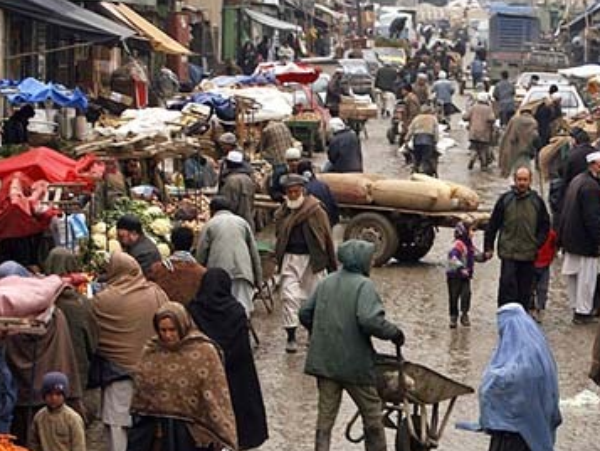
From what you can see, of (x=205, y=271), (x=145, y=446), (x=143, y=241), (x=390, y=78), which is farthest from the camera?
(x=390, y=78)

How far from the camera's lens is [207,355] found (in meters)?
10.2

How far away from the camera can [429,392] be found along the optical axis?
12.7 m

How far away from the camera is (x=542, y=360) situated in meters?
11.6

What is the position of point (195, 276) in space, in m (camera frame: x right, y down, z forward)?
(-0.72, 0.35, 13.61)

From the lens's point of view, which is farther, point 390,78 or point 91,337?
point 390,78

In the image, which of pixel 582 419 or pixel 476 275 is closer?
pixel 582 419

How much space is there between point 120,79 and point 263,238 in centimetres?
1038

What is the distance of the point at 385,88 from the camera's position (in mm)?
49914

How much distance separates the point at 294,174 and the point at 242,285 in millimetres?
3724

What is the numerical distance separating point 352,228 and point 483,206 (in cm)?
635

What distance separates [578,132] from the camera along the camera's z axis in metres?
24.8

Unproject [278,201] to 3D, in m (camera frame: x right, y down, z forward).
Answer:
(-0.24, -0.27, 21.50)

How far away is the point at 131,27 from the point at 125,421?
2327 centimetres

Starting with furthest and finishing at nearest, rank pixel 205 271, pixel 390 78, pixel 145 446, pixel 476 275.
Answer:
pixel 390 78 → pixel 476 275 → pixel 205 271 → pixel 145 446

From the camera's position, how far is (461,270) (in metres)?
18.3

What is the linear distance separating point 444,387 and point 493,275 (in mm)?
9454

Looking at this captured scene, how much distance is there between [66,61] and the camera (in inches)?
1392

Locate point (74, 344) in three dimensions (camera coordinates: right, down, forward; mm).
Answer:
(-1346, 709, 11782)

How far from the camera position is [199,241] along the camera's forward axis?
15.9 metres

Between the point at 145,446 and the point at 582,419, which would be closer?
the point at 145,446

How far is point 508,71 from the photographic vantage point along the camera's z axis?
5954 cm

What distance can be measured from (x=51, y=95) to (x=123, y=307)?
11690 mm
